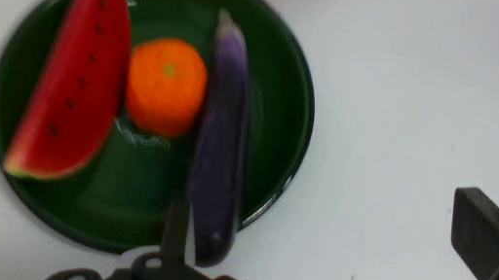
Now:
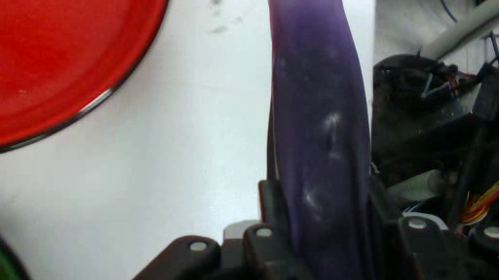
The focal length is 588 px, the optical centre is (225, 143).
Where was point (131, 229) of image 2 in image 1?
[356, 42]
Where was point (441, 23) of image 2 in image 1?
out of view
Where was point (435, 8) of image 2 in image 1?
out of view
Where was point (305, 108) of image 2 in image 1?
out of view
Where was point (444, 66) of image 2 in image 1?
out of view
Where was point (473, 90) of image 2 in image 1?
out of view
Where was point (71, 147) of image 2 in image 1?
out of view
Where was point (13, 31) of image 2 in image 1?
out of view
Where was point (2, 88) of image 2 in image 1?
out of view
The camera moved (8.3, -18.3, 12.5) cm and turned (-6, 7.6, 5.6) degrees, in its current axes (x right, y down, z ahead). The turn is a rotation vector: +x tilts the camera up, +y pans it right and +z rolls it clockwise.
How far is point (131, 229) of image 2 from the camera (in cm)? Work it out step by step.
In image 1: (356, 42)
Lens distortion: small
With the camera's turn undone = (356, 42) rotated by (6, -7.6, -5.6) degrees = (265, -29)
Parallax in y = -29 - 229 = -258 px
Pixels from centre = -29 - 143 = -172 px
Depth = (focal length * move down - pixels from centre * move ahead) / parallax = (588 * (-18.3) - (-172) * 12.5) / (-258) = (-10760.4 - (-2150)) / (-258) = -8610.4 / (-258) = 33.4 cm
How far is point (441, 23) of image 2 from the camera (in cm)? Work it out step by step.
In image 1: out of view, so can't triangulate
Estimated depth ≈ 105.4 cm
